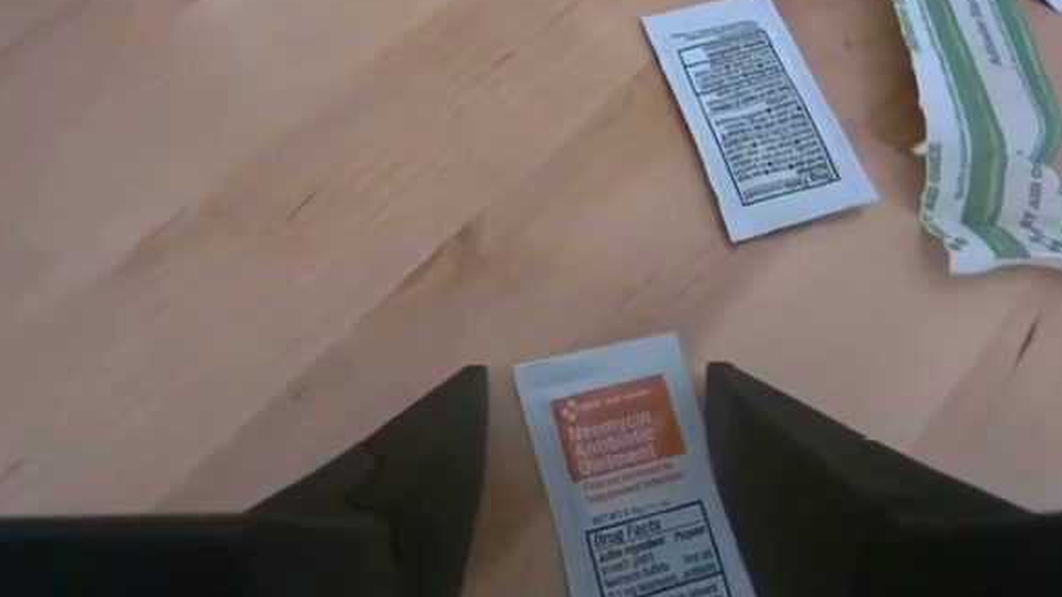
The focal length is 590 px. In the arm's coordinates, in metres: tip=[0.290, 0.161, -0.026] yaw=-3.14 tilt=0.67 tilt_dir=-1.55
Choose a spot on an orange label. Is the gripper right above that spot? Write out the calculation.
Orange label: pixel (617, 428)
Going straight down, the gripper lands at: (600, 390)
Gap right in the image ≈ 0.003 m
Gap up in the image ≈ -0.007 m
Image right, in the arm's axes = (cos(yaw), sin(yaw)) = (cos(-3.14), sin(-3.14)) = (-1.000, -0.002)
Image up, in the arm's axes = (-sin(yaw), cos(yaw)) = (0.002, -1.000)
Move = gap right × image right + gap up × image up = 0.003 × (-1.000, -0.002) + (-0.007) × (0.002, -1.000) = (-0.003, 0.007) m
Goal = tip + move = (0.290, 0.161) + (-0.003, 0.007) = (0.287, 0.168) m
Distance to move = √((-0.003)² + 0.007²) = 0.008 m
Lined up (within 0.02 m)? 0.008 < 0.02, so yes
